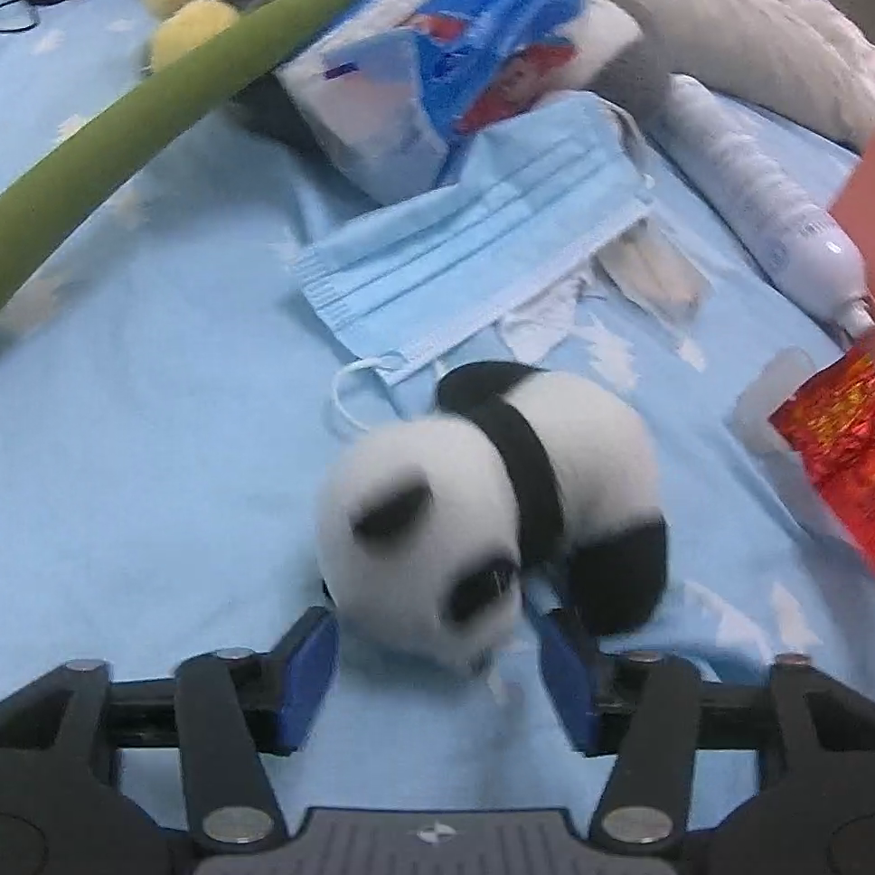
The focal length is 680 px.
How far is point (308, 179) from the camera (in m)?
0.274
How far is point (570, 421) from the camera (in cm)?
17.5
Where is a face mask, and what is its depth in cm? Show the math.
Pixel: (408, 280)
Edges: (446, 186), (524, 302)
Apparent size = √((524 - 446)² + (302 - 186)²) = 140 px
True size ≈ 5.8 cm
Depth = focal length · true size / apparent size = 680 · 5.8 / 140 = 28.2 cm
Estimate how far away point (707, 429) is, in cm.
27.0
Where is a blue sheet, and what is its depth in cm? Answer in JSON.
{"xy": [112, 488], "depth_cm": 18.4}
